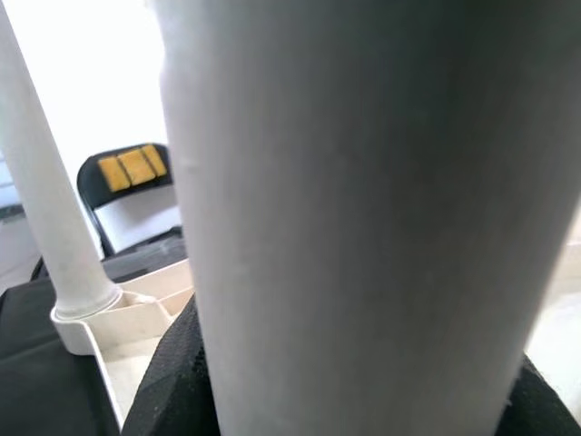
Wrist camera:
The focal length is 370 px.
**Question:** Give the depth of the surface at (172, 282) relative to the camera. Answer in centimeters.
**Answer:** Roughly 35.3 cm

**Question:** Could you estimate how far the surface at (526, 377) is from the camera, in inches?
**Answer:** Roughly 2.6 in

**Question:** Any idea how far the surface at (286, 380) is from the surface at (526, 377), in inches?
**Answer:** Roughly 1.7 in

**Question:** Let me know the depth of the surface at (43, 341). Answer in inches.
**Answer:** Roughly 13.7 in

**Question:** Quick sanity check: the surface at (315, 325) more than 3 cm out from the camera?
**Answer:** Yep

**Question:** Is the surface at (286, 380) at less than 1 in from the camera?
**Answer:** Nope

